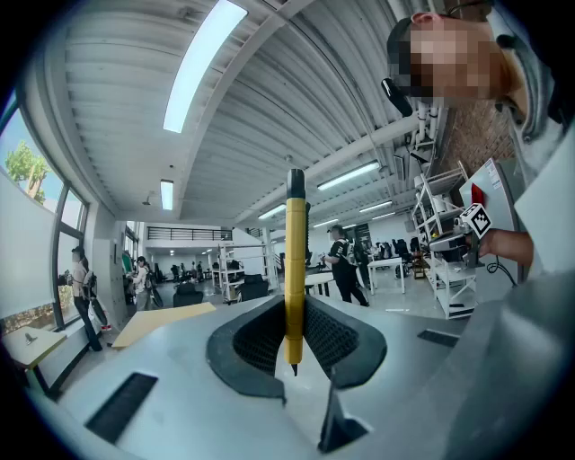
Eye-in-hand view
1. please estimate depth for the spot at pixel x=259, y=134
1.60 metres
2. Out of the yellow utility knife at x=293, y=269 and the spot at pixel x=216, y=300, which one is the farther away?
The spot at pixel x=216, y=300
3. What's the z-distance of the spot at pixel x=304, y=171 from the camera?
2.60 metres
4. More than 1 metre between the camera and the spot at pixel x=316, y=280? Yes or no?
Yes
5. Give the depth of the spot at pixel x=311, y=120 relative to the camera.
1.50 metres
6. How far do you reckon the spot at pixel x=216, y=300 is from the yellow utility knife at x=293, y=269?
5.13 metres
